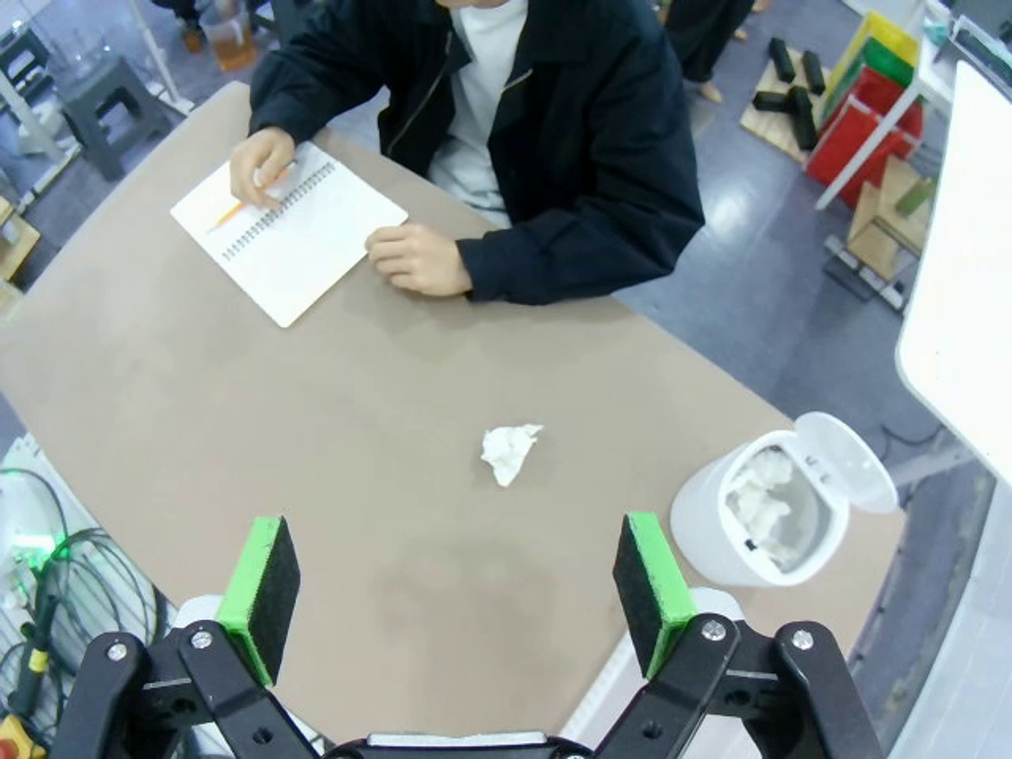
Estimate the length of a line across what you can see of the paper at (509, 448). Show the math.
Real span ~ 4.9 cm
Endpoints: (486, 435), (526, 458)
Apparent span = sqrt((526 - 486)**2 + (458 - 435)**2) = 46 px
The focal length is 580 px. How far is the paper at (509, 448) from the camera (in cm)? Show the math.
Distance = focal length * real span / apparent span = 580 * 4.9 / 46 = 61.8 cm
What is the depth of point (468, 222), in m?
0.703
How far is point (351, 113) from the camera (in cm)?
187.4
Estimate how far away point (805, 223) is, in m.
1.846
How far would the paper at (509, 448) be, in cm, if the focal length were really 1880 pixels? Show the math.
Distance = focal length * real span / apparent span = 1880 * 4.9 / 46 = 200.3 cm
